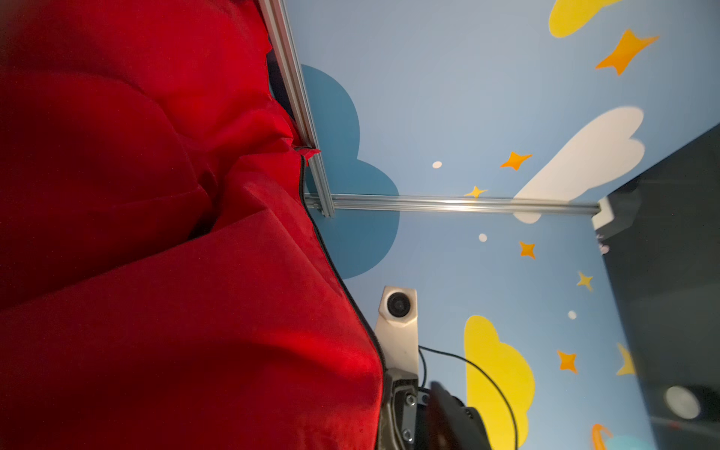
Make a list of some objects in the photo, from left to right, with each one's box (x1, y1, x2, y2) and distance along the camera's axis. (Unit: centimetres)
- metal aluminum frame: [259, 0, 600, 218]; 38.8 cm
- white camera: [375, 286, 418, 376]; 23.2 cm

